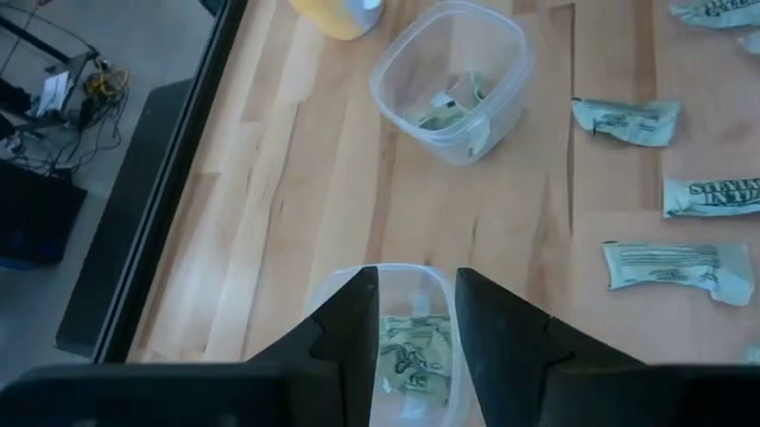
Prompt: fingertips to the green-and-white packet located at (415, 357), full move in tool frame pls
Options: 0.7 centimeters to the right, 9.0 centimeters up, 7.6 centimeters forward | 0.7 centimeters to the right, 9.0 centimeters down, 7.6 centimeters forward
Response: 0.7 centimeters to the right, 9.0 centimeters down, 7.6 centimeters forward

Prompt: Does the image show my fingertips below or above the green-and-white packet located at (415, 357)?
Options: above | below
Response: above

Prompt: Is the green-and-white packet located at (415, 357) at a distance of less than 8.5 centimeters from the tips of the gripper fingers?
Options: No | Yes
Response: No

